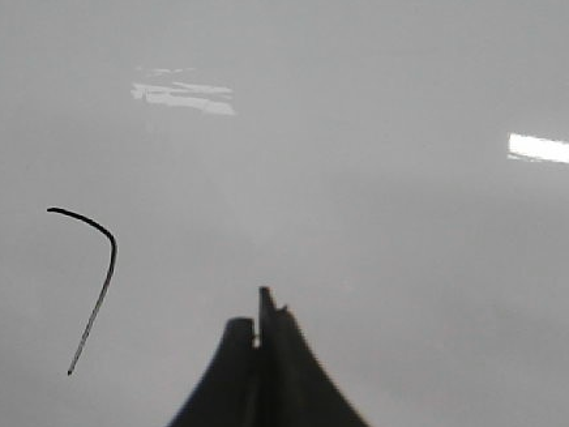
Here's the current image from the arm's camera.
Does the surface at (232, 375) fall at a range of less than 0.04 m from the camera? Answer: No
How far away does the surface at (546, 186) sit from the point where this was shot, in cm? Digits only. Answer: 32.2
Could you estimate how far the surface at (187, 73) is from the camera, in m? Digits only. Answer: 0.400
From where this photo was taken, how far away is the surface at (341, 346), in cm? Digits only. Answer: 36.4
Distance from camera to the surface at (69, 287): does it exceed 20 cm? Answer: Yes
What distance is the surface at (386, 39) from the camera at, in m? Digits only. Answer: 0.349
